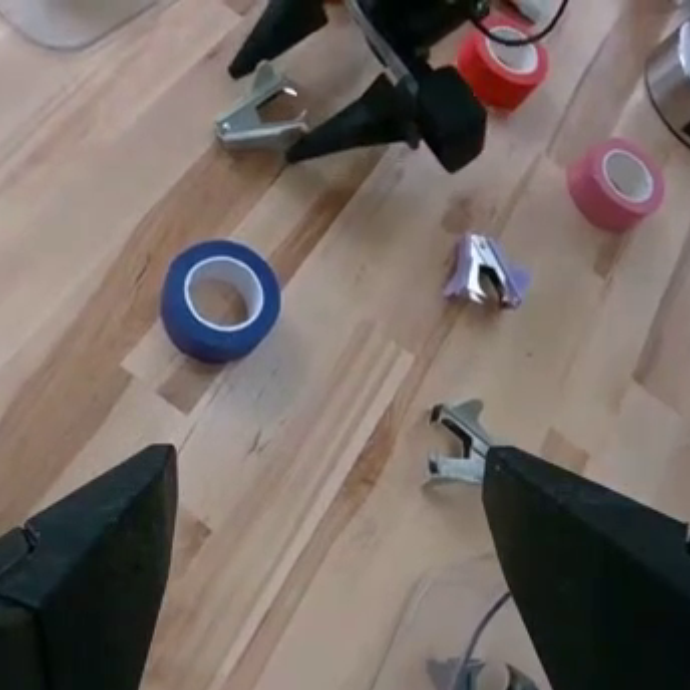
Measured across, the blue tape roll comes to 6.2 cm.
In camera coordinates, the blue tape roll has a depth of 34.5 cm.
